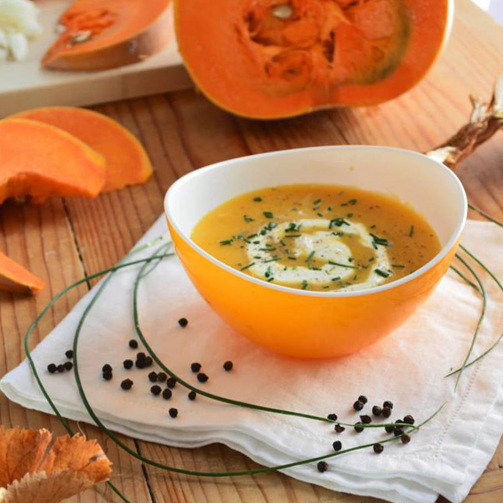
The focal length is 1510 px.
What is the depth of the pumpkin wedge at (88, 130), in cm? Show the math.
Edge pixels: (12, 116), (151, 173)
Real size: about 9.9 cm
Size in pixels = sqrt((151 - 12)^2 + (173 - 116)^2) = 150 px
Distance from the camera = focal length * real size / size in pixels = 1510 * 9.9 / 150 = 99.7 cm
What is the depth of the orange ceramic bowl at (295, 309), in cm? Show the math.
Edge pixels: (165, 220), (466, 220)
Real size: about 15.6 cm
Size in pixels = 466 - 165 = 301 px
Distance from the camera = focal length * real size / size in pixels = 1510 * 15.6 / 301 = 78.3 cm
